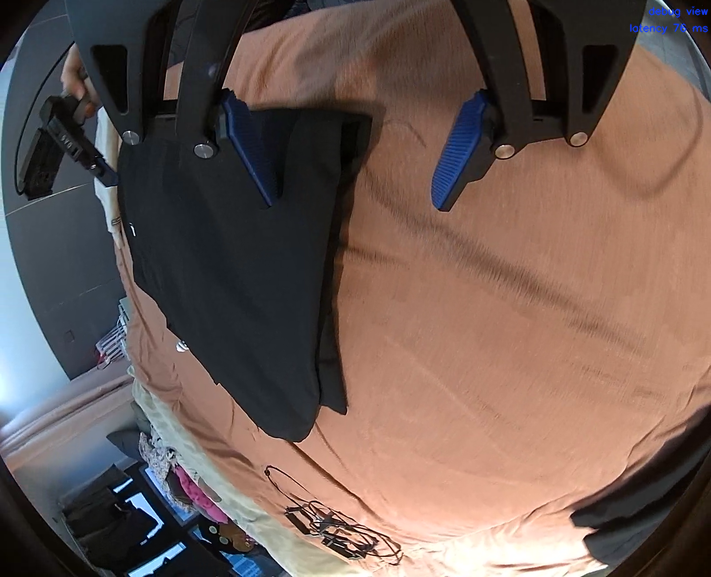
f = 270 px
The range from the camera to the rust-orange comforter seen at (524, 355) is 11.9 centimetres.
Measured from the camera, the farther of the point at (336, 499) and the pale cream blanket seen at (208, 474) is the pale cream blanket seen at (208, 474).
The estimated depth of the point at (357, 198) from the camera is 14.2 centimetres.
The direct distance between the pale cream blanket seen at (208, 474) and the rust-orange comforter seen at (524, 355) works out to 116.1 centimetres.
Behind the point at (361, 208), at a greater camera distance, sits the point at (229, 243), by 4.9 centimetres.
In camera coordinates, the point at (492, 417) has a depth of 14.2 centimetres.
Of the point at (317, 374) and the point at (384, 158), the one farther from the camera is the point at (317, 374).
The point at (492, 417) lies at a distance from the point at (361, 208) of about 15.1 centimetres.
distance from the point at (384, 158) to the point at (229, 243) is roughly 13.3 centimetres
